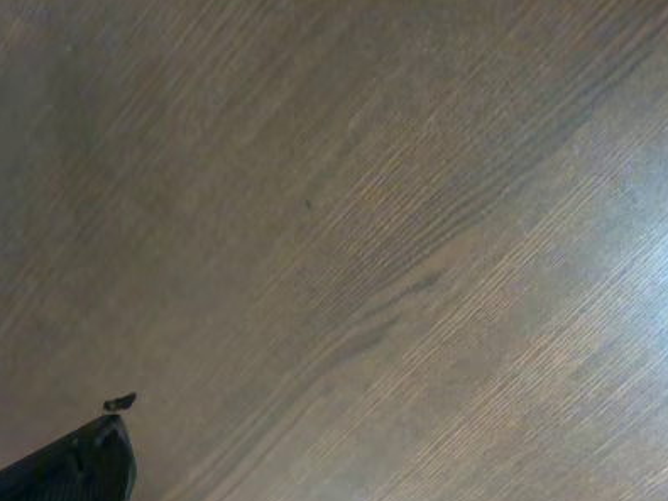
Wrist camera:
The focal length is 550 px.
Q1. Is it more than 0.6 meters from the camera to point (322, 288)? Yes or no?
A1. No

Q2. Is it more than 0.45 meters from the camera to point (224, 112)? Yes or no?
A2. No

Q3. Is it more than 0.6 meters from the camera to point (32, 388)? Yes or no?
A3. No

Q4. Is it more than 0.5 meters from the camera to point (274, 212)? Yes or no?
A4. No

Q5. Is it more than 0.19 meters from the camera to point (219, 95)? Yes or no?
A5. Yes

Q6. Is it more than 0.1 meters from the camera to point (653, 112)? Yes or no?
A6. Yes

